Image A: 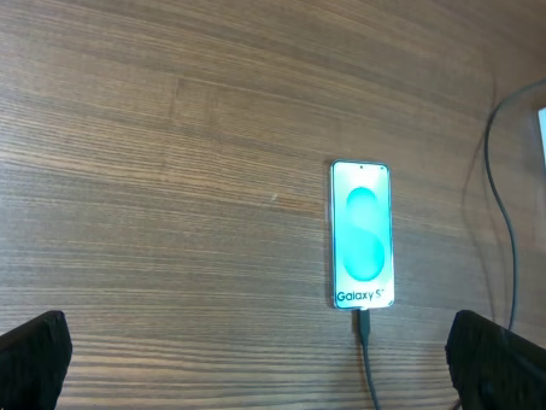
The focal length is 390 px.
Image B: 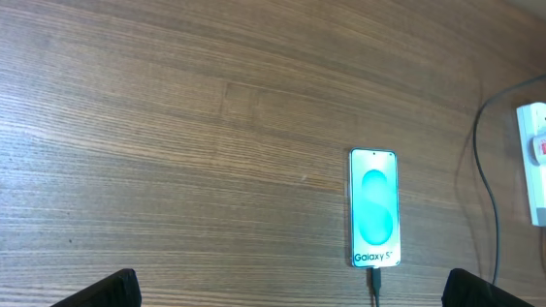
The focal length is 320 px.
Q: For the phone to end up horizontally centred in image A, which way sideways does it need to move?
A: left
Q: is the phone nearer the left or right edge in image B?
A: right
